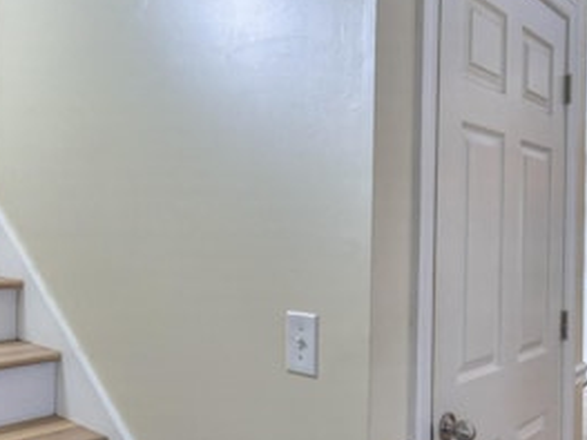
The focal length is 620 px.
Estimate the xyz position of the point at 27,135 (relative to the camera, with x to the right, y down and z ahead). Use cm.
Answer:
(-90, -29, 209)

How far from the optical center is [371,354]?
3.79 feet

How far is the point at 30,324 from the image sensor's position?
2.00 m

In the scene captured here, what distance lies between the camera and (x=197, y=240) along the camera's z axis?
1.47 metres

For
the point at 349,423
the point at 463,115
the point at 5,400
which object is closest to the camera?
the point at 349,423

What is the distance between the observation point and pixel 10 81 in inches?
87.2

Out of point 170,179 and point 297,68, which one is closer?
point 297,68

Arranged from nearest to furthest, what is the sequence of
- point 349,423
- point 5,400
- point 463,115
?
point 349,423 < point 463,115 < point 5,400

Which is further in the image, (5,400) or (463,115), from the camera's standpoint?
(5,400)

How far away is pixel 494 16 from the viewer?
1554 mm

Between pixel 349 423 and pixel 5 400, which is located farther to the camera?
pixel 5 400

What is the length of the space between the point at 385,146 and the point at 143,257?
0.76 metres

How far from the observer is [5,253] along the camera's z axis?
215 cm

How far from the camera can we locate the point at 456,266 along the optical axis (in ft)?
4.61

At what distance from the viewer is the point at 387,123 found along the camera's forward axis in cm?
118

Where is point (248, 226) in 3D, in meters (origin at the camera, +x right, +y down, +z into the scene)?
(-0.10, 0.02, 1.35)

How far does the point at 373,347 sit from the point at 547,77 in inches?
44.0

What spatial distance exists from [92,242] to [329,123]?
907 millimetres

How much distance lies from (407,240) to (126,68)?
3.14ft

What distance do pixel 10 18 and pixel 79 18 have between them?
1.65 ft

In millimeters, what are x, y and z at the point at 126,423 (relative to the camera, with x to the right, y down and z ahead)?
(-450, 546, 1644)

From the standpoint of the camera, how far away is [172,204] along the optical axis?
60.6 inches

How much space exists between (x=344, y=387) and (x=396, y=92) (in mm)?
579
